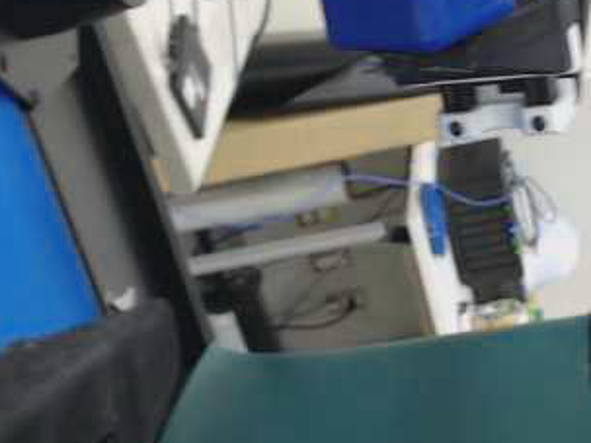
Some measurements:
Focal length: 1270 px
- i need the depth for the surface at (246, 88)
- About 249.8 cm
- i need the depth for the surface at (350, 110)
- About 250.0 cm
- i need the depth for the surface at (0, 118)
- About 78.5 cm
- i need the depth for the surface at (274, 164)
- About 253.4 cm
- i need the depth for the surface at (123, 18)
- About 115.3 cm
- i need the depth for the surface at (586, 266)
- About 291.2 cm
